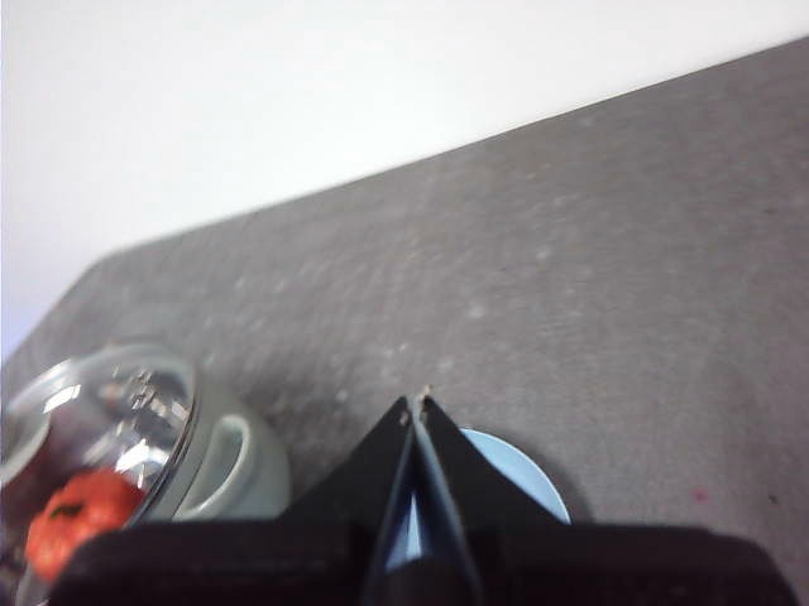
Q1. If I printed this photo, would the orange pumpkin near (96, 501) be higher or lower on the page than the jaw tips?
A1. lower

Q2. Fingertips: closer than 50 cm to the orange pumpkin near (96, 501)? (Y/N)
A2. Y

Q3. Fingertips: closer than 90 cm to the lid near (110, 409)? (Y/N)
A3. Y

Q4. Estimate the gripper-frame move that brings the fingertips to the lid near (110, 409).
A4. 23.9 cm left, 17.1 cm down, 27.6 cm forward

